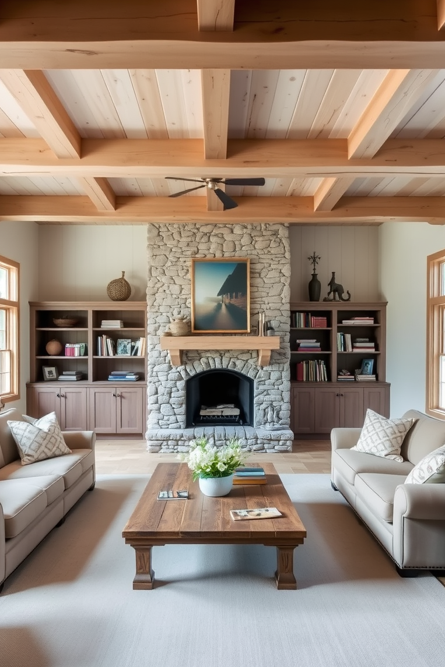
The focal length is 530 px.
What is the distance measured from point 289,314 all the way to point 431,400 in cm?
211

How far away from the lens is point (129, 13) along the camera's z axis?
256 cm

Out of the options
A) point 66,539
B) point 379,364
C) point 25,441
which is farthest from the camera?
point 379,364

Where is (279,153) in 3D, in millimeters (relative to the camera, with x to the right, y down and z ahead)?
(450, -1413, 4299)

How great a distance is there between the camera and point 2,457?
4.27m

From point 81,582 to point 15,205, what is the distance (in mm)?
4261

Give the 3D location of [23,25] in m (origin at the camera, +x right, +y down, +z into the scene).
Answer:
(-0.92, -1.42, 2.55)

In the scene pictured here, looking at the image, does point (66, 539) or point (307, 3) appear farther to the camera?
point (66, 539)

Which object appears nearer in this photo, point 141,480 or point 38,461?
point 38,461

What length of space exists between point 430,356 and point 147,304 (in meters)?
3.69

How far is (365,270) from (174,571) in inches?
232

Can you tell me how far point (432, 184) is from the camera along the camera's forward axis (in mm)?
5295

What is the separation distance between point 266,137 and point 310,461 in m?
3.67

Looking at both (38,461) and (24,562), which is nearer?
(24,562)

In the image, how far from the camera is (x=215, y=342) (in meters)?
6.79

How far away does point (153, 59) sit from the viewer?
267 cm

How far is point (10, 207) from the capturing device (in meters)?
5.84

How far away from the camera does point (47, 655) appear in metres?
2.28

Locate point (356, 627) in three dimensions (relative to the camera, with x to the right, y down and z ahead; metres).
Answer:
(0.66, 1.45, 2.52)

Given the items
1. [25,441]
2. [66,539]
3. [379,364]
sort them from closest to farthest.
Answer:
1. [66,539]
2. [25,441]
3. [379,364]

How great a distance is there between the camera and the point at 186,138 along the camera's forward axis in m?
4.31

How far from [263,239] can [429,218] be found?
7.11ft

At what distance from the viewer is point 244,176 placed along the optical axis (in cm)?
472
